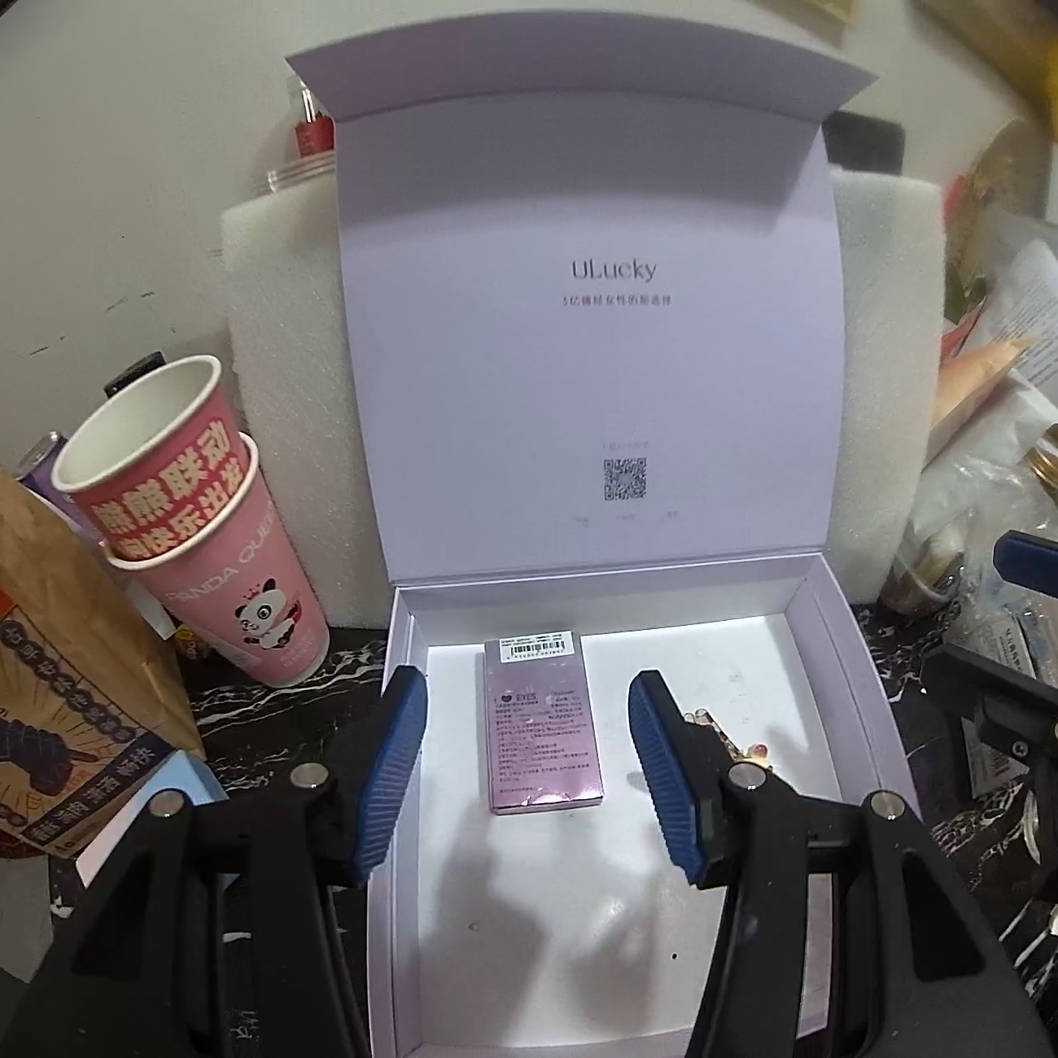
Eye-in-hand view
**Question:** For a 9 cm opening, is the small purple carton narrow enough? Return a boolean.
**Answer:** true

**Question:** Along the viewing direction, how far away is the small purple carton in cm? Number only.
**Answer:** 24.4

**Question:** Compute the depth of the lilac gift box at pixel (590,255) in camera coordinates. (Unit: cm) Number only.
**Answer:** 17.6

